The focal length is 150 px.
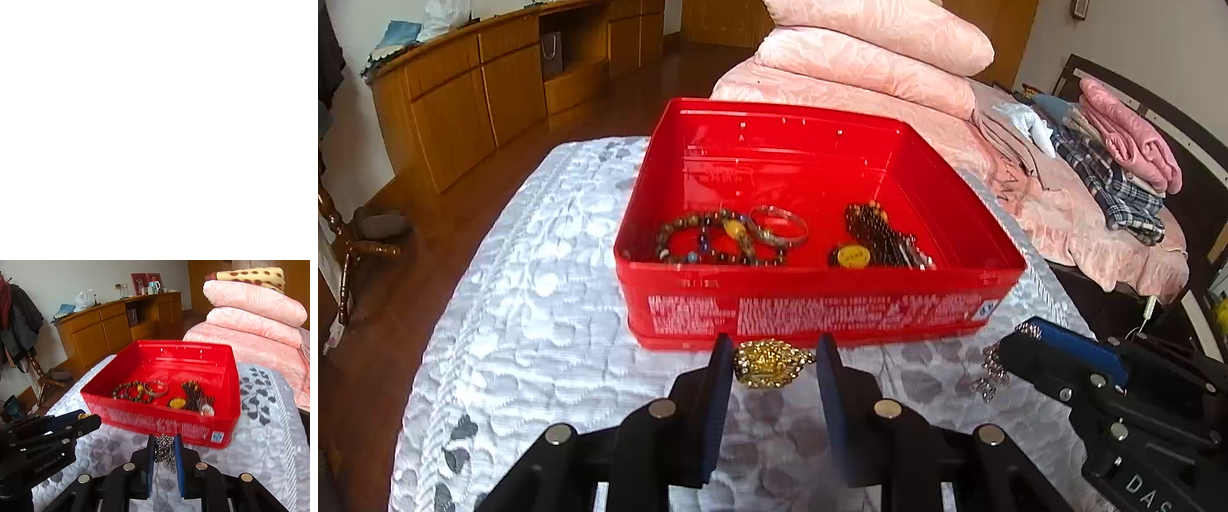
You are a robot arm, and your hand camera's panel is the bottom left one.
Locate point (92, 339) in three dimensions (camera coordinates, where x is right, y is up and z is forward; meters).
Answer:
(-0.689, 0.518, 1.481)

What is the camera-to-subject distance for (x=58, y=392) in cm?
134.2

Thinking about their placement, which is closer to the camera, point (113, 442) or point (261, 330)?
point (113, 442)

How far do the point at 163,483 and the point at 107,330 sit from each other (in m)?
1.73

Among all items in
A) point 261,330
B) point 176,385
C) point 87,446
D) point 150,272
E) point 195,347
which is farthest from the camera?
point 150,272

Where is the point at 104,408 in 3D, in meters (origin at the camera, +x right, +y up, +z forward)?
(-0.078, -0.033, 0.218)

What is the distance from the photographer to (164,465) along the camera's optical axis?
7.00 inches

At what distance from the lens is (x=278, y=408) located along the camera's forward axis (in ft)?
0.70

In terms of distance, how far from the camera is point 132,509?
0.13 metres

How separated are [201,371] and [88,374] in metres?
0.32

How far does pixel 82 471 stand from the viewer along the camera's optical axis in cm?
17.8

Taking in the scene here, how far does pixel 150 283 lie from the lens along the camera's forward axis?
1983 millimetres

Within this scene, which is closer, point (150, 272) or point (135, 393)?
point (135, 393)

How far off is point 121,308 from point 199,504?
6.317 feet

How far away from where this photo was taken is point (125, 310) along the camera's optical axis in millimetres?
1744

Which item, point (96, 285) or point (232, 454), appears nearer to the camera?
point (232, 454)

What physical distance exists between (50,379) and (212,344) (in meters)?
1.65

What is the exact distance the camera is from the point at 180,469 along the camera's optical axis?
0.238ft

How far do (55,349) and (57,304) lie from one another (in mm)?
576

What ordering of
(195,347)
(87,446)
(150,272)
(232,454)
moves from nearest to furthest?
(232,454) < (87,446) < (195,347) < (150,272)

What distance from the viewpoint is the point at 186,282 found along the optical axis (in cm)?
318.0

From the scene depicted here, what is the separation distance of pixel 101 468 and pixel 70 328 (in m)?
1.50

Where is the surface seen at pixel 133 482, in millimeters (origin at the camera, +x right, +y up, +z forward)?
(-12, -49, 64)
